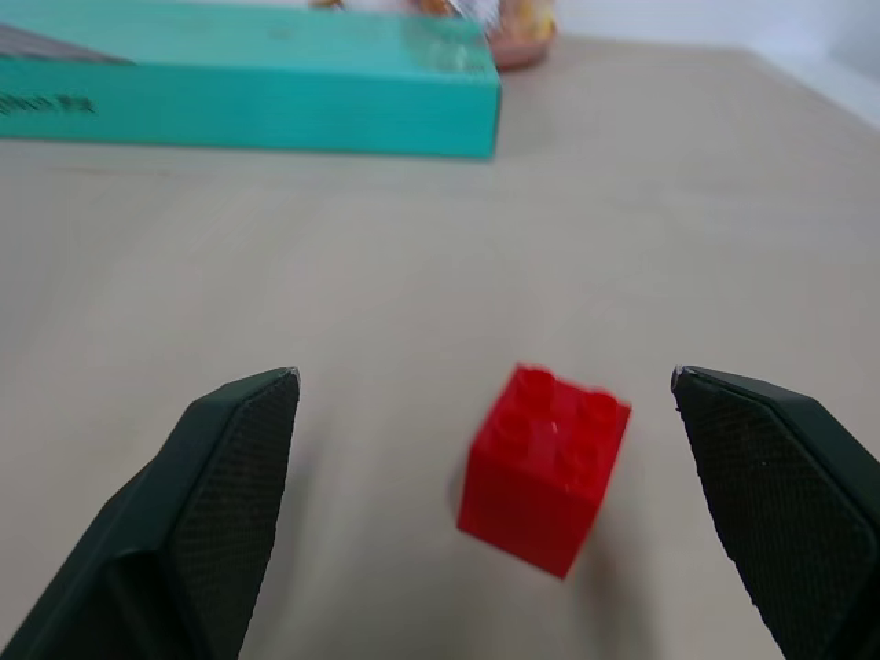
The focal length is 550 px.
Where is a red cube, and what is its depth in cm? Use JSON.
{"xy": [546, 465], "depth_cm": 11.9}
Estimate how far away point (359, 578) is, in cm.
12.9
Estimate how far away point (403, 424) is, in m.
0.165
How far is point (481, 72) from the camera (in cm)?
30.6
